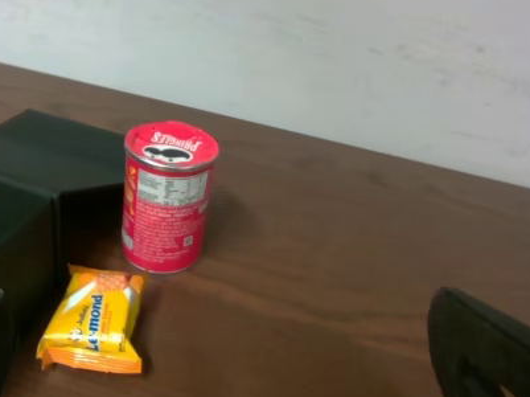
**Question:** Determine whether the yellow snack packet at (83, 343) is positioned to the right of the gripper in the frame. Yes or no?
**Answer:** No

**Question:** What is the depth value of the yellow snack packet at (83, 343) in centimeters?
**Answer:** 25.1 cm

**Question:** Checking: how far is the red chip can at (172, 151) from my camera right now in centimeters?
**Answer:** 31.3 cm

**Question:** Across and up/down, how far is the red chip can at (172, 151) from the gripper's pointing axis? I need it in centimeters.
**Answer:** 3.2 cm to the left / 5.0 cm down

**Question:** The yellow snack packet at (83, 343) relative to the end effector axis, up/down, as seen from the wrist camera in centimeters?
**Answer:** 12.9 cm down

